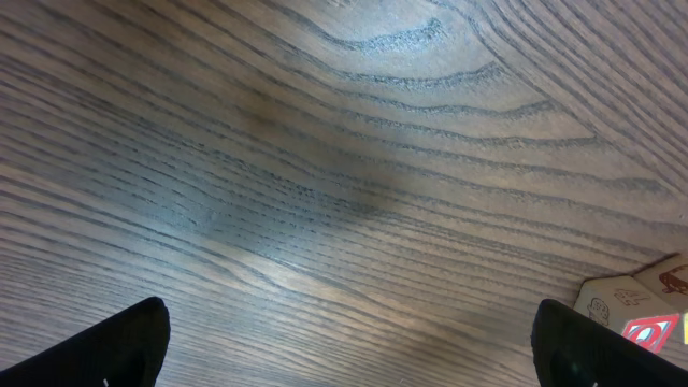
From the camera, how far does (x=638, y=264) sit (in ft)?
0.658

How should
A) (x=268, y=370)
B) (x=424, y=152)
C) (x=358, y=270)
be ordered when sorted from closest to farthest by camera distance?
1. (x=424, y=152)
2. (x=358, y=270)
3. (x=268, y=370)

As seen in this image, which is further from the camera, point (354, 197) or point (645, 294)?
point (645, 294)

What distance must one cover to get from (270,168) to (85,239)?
0.277 ft

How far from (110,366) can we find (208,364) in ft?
0.435

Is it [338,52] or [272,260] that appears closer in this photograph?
[338,52]

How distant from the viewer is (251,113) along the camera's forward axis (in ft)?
0.435

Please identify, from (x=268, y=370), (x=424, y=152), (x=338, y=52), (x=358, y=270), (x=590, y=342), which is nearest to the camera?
(x=590, y=342)

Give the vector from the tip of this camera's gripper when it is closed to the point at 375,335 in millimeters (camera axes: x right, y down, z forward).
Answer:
(18, 46, 101)

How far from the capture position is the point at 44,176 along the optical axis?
0.433 ft

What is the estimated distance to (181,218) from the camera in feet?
0.486

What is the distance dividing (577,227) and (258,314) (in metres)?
0.172

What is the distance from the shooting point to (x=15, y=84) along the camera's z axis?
11.7 centimetres

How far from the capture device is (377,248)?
169 mm

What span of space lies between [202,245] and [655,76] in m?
0.210

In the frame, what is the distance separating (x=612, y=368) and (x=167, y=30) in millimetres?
151

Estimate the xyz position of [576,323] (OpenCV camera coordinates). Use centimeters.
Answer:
(5.2, 2.9, 7.8)

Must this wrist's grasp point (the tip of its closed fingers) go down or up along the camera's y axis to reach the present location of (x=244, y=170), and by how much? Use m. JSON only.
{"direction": "up", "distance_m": 0.043}

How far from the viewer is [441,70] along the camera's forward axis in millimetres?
135

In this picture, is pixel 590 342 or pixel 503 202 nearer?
pixel 590 342

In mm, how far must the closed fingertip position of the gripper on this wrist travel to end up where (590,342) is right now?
57

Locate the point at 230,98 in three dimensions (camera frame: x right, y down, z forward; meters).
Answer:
(-0.043, -0.036, 0.129)

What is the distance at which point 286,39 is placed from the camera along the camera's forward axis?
123 millimetres

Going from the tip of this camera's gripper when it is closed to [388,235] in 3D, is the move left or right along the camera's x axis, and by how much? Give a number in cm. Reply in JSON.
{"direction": "right", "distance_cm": 2.2}

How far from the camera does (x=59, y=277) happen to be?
15.2 cm

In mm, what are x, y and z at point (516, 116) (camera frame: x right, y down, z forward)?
(73, -33, 148)

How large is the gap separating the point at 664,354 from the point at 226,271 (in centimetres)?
30.7
